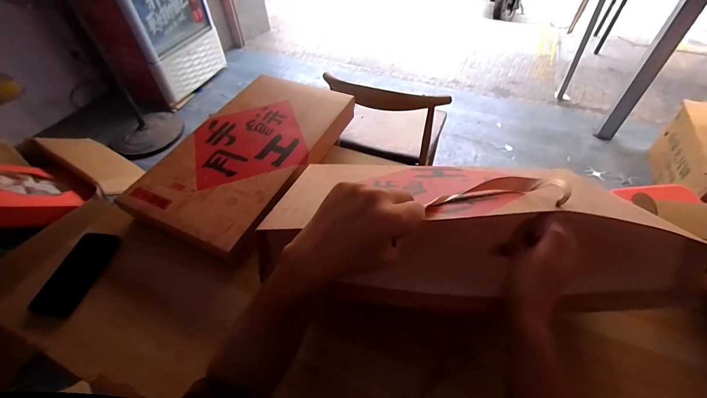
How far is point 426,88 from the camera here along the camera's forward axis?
2386 mm

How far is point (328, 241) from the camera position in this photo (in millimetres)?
300

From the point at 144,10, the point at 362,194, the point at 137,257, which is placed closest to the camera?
the point at 362,194

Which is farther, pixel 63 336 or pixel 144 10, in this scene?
pixel 144 10

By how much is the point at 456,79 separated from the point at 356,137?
58.99 inches

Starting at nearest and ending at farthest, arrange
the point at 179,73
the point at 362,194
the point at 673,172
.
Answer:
the point at 362,194
the point at 673,172
the point at 179,73

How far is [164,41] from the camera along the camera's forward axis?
2.07 meters

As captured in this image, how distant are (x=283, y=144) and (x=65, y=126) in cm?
220.2

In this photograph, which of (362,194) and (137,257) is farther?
(137,257)

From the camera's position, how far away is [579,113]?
2.14 m

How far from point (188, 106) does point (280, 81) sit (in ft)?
5.75

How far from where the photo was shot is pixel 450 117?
209.0 cm

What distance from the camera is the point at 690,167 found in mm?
1438

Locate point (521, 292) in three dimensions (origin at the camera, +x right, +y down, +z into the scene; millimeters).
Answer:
(174, 97, 336)

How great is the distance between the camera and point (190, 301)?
21.45 inches

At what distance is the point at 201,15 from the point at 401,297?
2.60 m

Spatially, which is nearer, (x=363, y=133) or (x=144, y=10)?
(x=363, y=133)

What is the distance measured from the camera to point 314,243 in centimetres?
30.6

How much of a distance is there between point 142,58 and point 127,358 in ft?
6.97

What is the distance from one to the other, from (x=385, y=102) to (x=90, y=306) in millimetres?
864

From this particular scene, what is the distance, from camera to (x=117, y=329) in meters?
0.52

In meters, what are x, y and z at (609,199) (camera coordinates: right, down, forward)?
(0.319, 0.001, 0.405)

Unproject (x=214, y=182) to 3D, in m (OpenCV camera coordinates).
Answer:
(-0.272, -0.033, 0.635)
